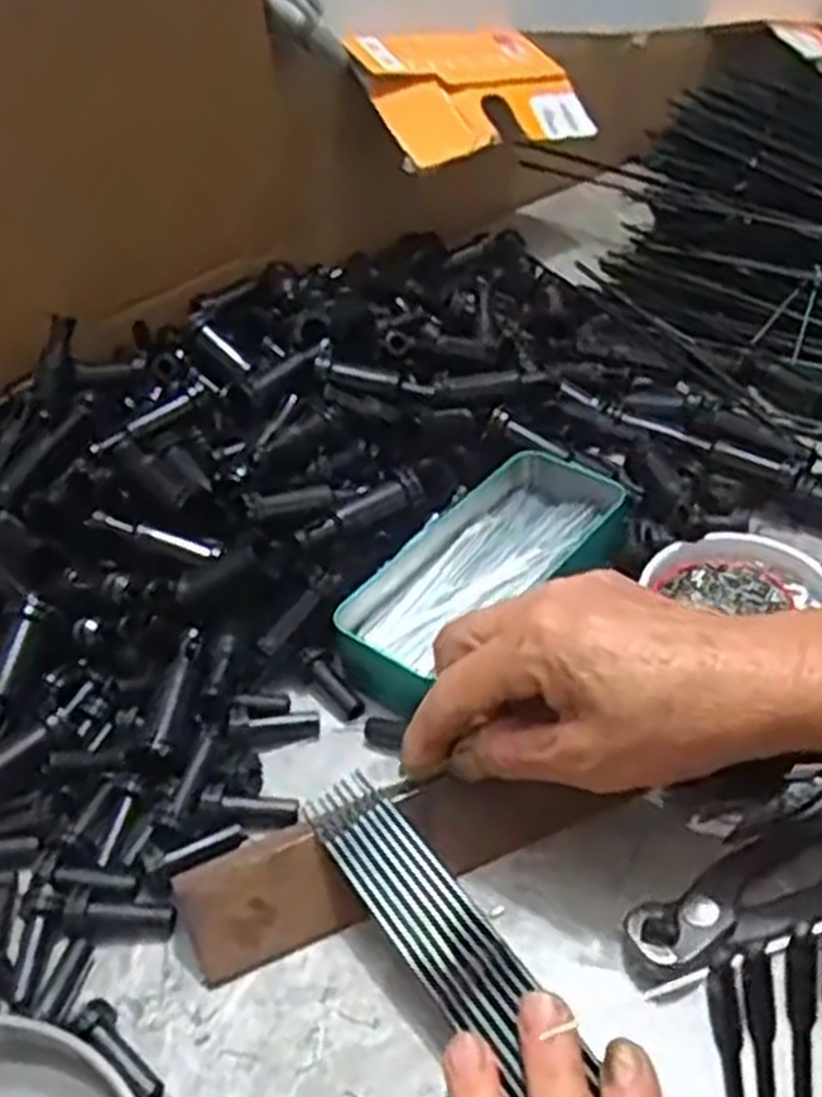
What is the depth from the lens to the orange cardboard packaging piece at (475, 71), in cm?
67.7
